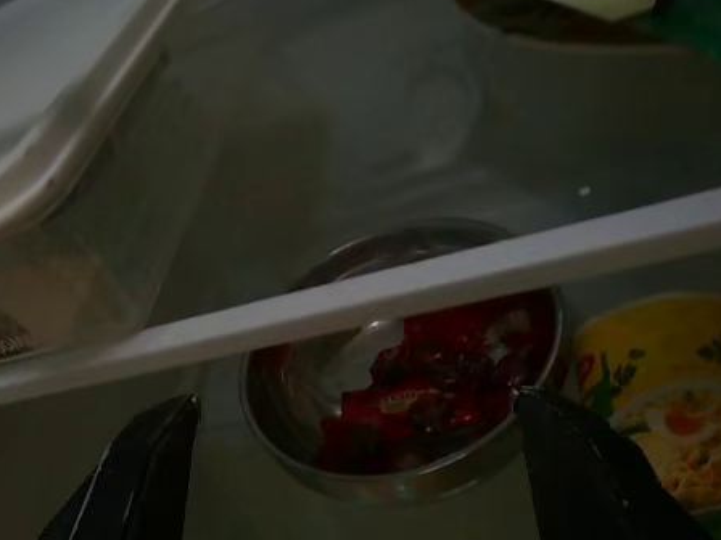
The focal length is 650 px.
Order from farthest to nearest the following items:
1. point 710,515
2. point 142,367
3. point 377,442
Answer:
1. point 377,442
2. point 710,515
3. point 142,367

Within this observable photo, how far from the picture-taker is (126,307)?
17.2 cm

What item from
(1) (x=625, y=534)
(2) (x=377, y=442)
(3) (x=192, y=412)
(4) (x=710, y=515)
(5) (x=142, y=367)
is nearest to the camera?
(1) (x=625, y=534)

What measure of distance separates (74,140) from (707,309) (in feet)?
0.743

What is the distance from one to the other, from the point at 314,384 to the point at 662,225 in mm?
264

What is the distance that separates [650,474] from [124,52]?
0.173 m

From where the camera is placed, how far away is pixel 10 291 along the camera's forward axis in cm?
14.8

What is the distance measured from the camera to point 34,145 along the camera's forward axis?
14.6 cm

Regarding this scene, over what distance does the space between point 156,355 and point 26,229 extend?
0.137 feet

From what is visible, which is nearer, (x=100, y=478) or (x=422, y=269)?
(x=100, y=478)

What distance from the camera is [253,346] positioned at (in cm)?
15.3

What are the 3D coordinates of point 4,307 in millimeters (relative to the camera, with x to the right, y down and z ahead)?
(-86, 9, 149)

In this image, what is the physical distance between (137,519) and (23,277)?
0.317 ft

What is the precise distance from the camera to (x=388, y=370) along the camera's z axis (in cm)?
35.6

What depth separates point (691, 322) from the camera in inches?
9.91

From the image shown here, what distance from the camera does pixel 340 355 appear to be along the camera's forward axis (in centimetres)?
37.2

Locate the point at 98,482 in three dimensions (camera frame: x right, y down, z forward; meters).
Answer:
(-0.033, 0.027, 0.078)

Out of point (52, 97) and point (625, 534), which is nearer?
point (625, 534)

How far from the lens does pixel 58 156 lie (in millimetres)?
152

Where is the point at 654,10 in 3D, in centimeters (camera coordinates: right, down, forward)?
(5.4, -4.8, 12.8)

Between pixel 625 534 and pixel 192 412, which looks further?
pixel 192 412

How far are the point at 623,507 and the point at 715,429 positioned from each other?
0.604ft

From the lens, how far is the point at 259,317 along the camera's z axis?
0.150 metres
